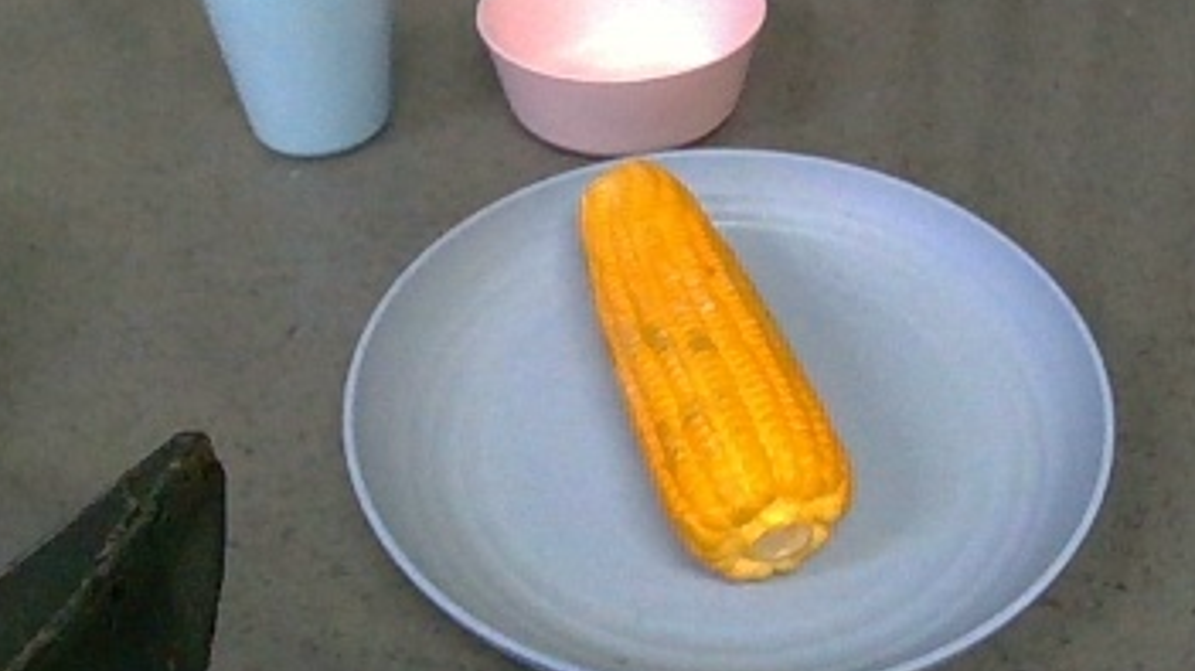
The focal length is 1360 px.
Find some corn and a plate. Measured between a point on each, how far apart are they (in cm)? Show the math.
Corn: at (747, 458), depth ≈ 35.0 cm
Plate: at (498, 468), depth ≈ 40.0 cm
Offset in the image plane ≈ 7.2 cm
Depth offset = 40.0 − 35.0 = 5.0 cm
Total distance = √(offset in the image plane² + depth offset²) = √(7.2² + 5.0²) = 8.8 cm
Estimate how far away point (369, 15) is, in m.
0.528
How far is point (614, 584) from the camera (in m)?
0.366
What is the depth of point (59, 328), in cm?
46.5
